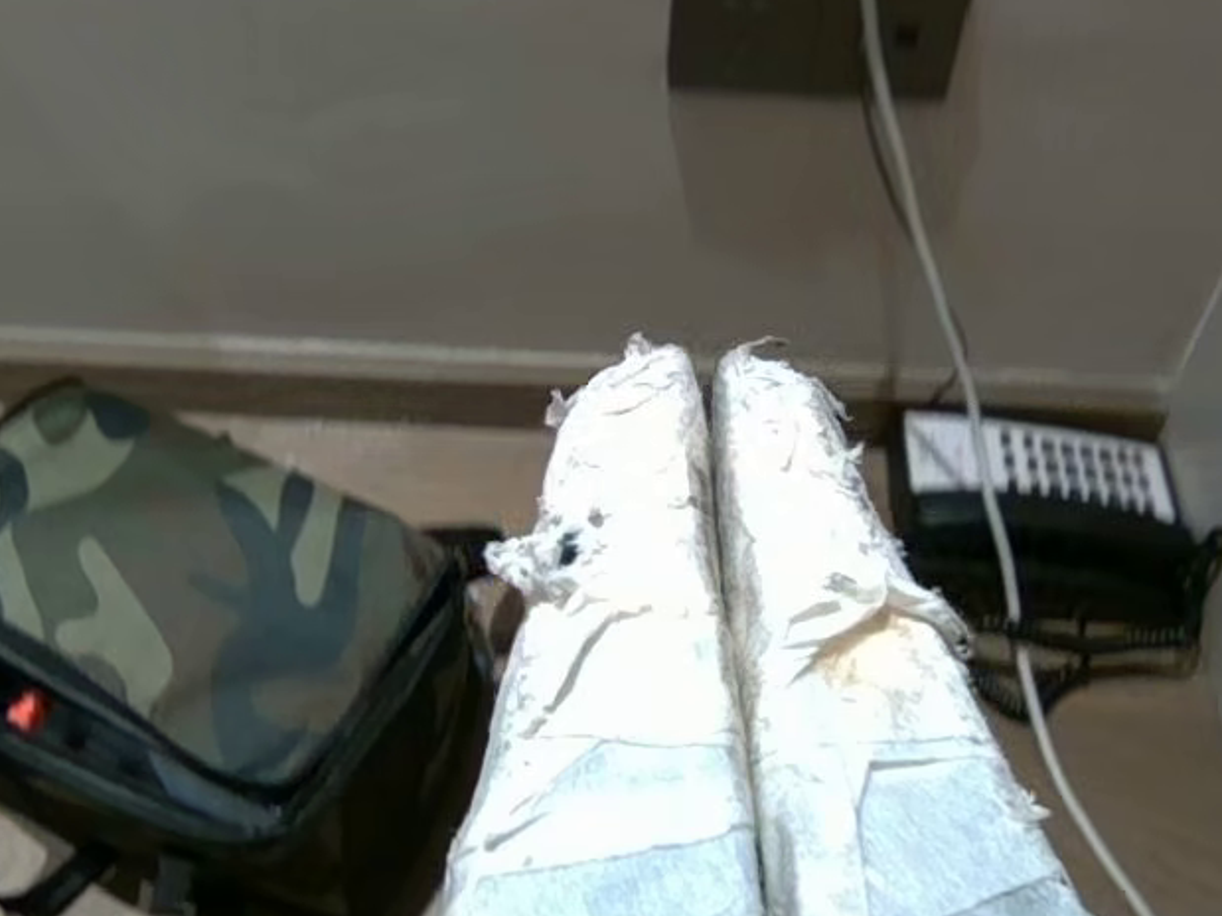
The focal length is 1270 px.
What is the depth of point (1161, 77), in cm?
79.2
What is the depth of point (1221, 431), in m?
0.906
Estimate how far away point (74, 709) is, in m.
0.712
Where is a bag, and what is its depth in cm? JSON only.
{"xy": [188, 654], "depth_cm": 71.1}
